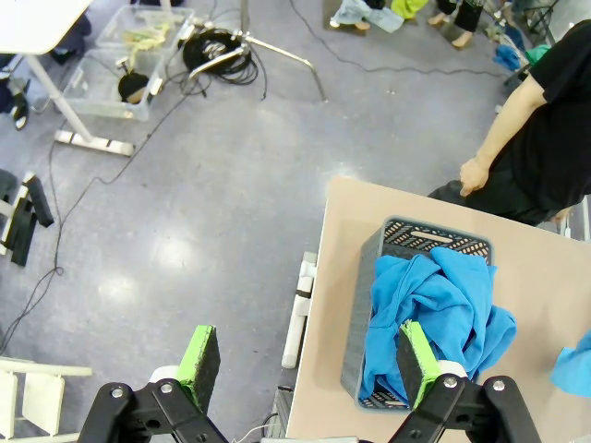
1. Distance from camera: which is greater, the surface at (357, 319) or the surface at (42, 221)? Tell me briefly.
Looks like the surface at (42, 221).
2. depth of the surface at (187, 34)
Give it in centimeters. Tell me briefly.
About 163 cm from the camera.
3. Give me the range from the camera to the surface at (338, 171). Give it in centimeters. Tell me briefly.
The depth is 161 cm.
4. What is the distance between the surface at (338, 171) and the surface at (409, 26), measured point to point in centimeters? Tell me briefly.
Approximately 134 cm.
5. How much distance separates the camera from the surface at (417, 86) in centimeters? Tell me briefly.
It's about 184 cm away.
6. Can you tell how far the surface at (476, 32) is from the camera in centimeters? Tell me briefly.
It's roughly 213 cm from the lens.
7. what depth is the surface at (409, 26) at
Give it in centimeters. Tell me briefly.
Depth: 200 cm.
